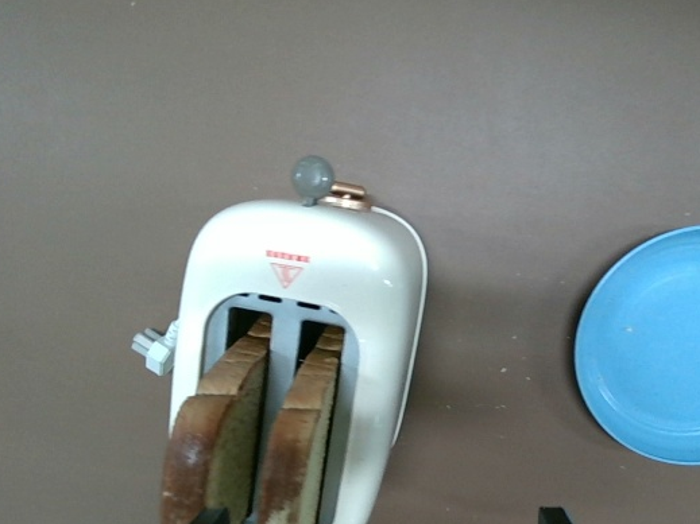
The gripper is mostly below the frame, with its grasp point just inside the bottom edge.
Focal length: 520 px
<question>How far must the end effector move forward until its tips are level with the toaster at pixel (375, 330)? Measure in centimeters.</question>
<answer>12.7</answer>
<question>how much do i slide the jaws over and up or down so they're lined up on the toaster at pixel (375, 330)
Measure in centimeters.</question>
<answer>1.4 left, 4.6 up</answer>
